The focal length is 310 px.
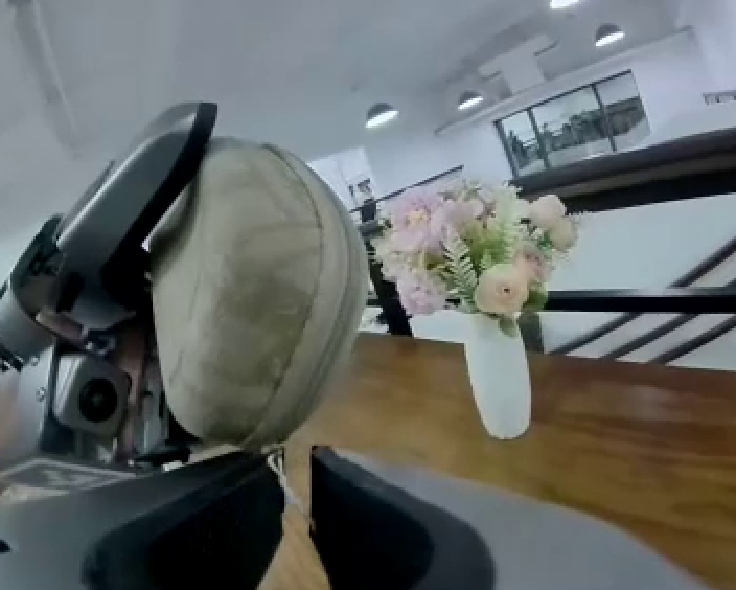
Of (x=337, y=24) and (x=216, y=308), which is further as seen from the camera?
(x=337, y=24)

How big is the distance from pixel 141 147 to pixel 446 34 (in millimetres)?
5750

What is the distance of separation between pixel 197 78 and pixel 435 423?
13.328ft

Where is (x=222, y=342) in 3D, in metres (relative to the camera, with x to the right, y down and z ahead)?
(-0.044, 0.015, 0.088)

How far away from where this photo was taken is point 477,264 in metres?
0.27

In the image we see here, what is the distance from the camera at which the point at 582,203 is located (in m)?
0.45

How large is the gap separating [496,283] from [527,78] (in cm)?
646.2

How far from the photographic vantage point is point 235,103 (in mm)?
3538

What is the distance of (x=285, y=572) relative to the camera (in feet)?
0.98

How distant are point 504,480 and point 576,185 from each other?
0.42 meters

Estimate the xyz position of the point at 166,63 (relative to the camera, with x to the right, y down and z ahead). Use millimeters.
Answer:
(-1965, -2435, 2382)

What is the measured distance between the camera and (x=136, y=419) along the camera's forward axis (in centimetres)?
11.7

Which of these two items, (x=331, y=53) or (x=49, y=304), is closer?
(x=49, y=304)

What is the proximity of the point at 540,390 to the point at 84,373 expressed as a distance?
1.764ft

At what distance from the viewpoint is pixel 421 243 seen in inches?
10.87

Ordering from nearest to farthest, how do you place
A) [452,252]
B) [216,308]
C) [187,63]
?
[216,308] < [452,252] < [187,63]

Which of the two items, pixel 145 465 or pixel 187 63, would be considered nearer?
pixel 145 465

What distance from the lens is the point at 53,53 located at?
1.44 meters

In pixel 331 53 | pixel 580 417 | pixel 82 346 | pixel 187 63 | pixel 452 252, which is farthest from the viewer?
pixel 331 53

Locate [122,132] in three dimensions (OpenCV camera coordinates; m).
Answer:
(-2.852, -1.995, 2.801)

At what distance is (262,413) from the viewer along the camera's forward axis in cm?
9.4

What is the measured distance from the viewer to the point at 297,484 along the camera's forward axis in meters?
0.44

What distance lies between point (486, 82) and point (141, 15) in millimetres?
5609
